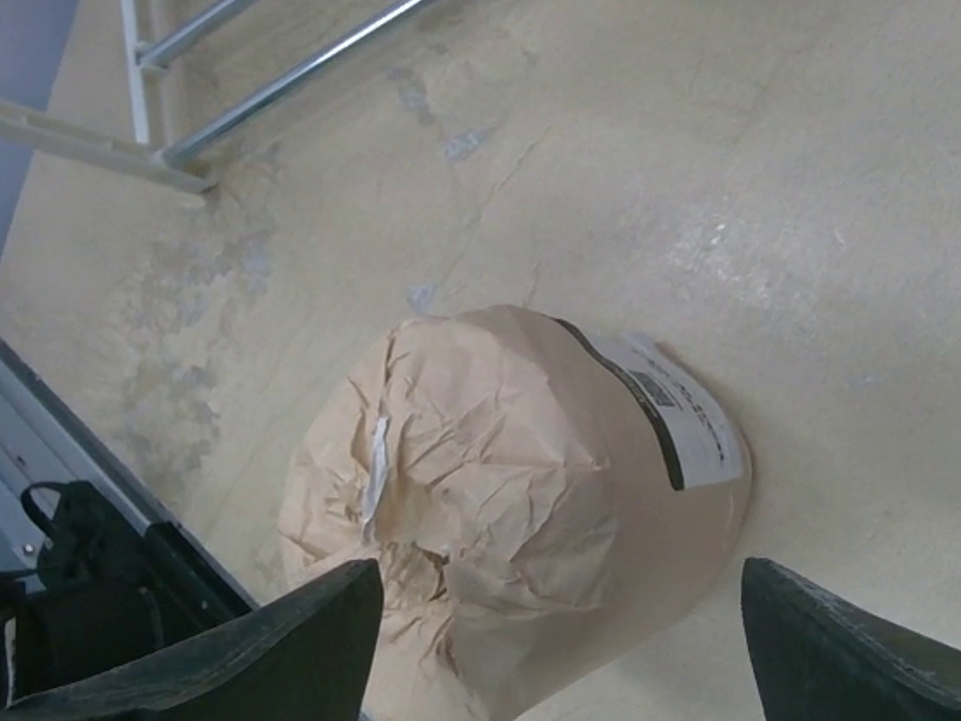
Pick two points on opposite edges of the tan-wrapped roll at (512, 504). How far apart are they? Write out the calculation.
True size: about 9.8 cm
Endpoints: (402, 324), (608, 661)
Size in the image = sqrt((608 - 402)^2 + (661 - 324)^2) = 395 px
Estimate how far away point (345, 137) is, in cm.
35.8
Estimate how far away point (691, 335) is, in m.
0.276
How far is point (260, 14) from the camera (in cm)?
38.7
